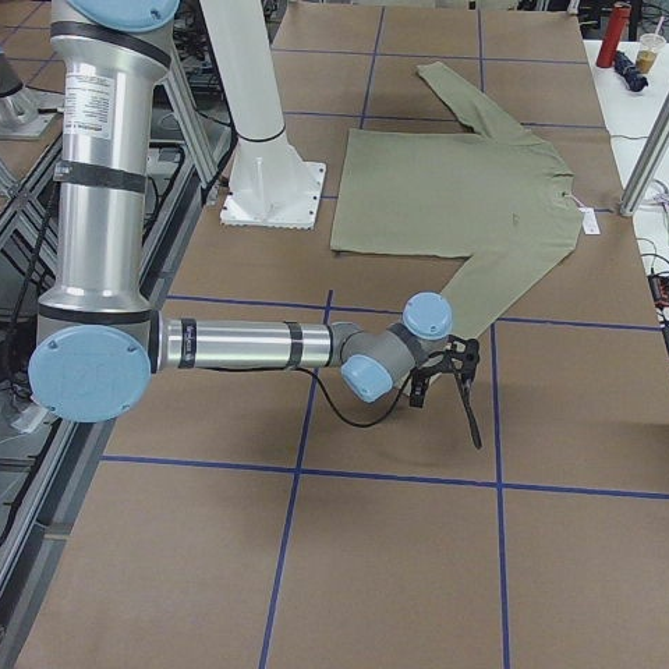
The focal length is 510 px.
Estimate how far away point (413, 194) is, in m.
1.493
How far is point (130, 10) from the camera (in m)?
0.512
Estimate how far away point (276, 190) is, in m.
1.399
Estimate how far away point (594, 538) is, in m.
0.950
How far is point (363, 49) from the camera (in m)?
1.964
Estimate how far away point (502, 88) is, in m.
1.816
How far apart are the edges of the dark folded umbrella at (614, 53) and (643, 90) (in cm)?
23.1
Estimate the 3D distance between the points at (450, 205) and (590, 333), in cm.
53.0
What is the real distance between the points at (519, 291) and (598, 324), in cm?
20.1
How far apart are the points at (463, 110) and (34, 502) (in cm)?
193.1
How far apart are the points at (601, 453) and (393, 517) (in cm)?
43.9
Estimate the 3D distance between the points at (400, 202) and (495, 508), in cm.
86.8
